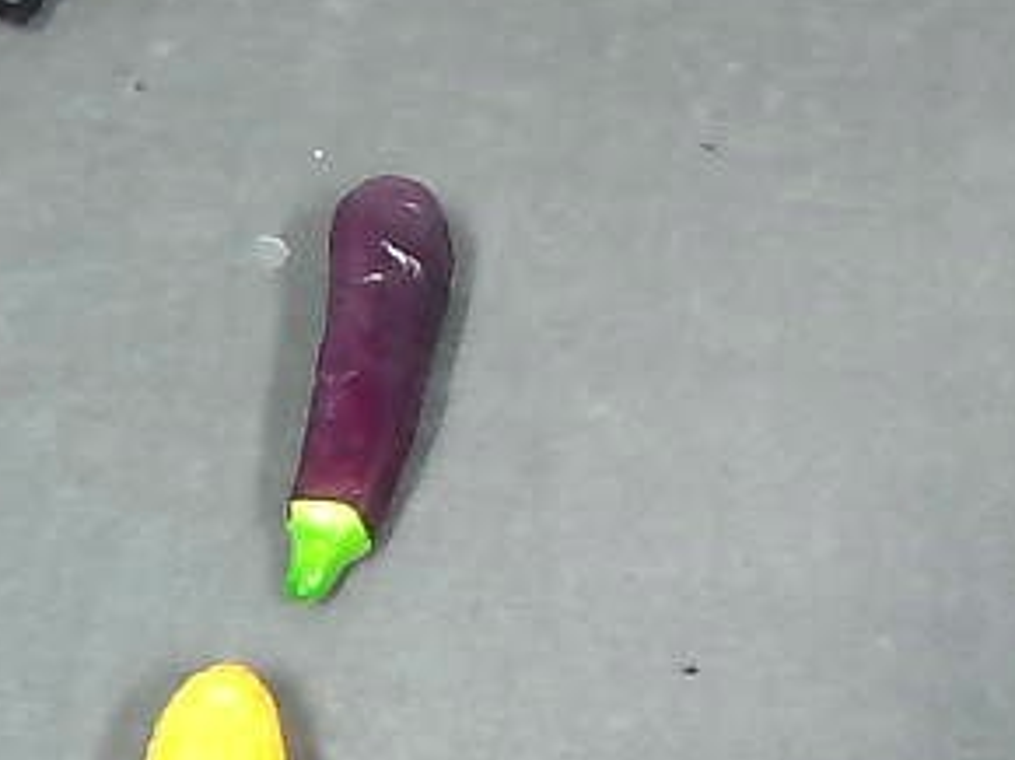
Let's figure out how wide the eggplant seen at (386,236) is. 34mm
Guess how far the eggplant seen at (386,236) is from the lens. 532mm
